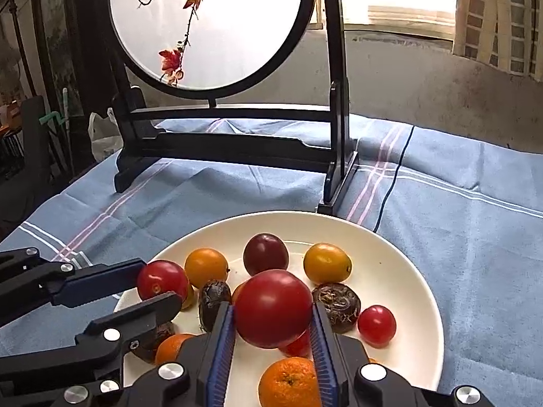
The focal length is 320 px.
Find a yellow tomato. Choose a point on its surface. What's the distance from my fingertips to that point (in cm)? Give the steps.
Where the fingertips would meet: at (275, 319), depth ≈ 12.9 cm
Yellow tomato: at (327, 262), depth ≈ 26.0 cm
Forward = object depth − fingertip depth = 26.0 − 12.9 = 13.1 cm
Right of the fingertips ≈ 4.3 cm
Down from the fingertips ≈ -1.0 cm
Straight-line distance = √(forward² + right² + down²) = √(13.1² + 4.3² + (-1.0)²) = 13.8 cm
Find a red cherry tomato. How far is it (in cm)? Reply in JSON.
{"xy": [376, 321], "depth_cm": 21.8}
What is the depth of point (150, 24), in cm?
33.9
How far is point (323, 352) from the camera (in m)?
0.09
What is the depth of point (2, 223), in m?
1.40
